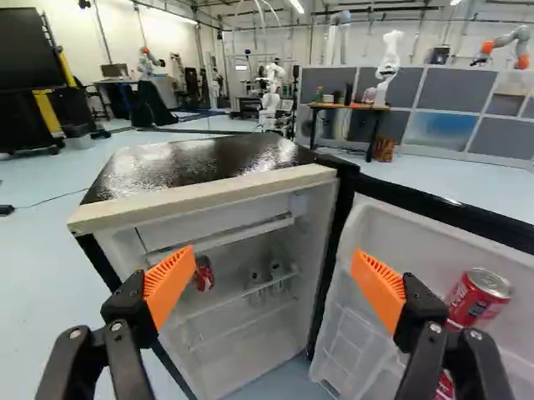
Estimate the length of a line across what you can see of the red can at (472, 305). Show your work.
Physical size ≈ 8.6 cm
Endpoints: (459, 324), (495, 274)
Apparent size = √((495 - 459)² + (324 - 274)²) = 62 px
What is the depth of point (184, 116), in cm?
620.1
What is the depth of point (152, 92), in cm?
447.4
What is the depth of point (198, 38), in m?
6.600
